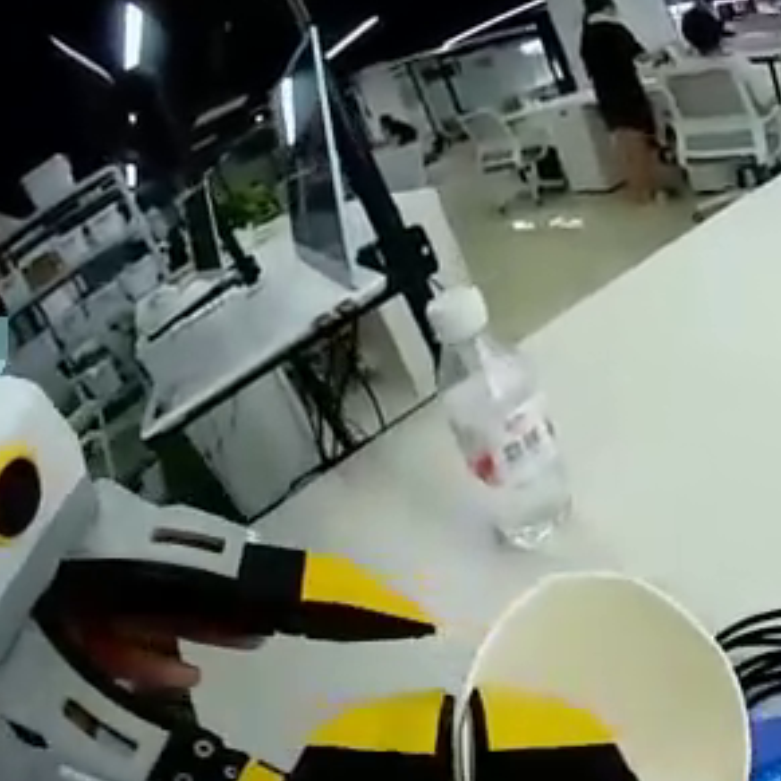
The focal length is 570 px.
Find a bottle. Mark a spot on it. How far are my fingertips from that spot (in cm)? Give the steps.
Where the fingertips would meet: pixel (490, 667), depth ≈ 12.8 cm
Bottle: pixel (487, 385), depth ≈ 31.0 cm
Forward = object depth − fingertip depth = 31.0 − 12.8 = 18.2 cm
Right of the fingertips ≈ 1.3 cm
Down from the fingertips ≈ -8.3 cm
Distance = √(forward² + right² + down²) = √(18.2² + 1.3² + (-8.3)²) = 20.0 cm
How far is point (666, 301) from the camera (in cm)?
58.6
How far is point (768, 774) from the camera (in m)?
0.18
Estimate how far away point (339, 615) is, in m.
0.18
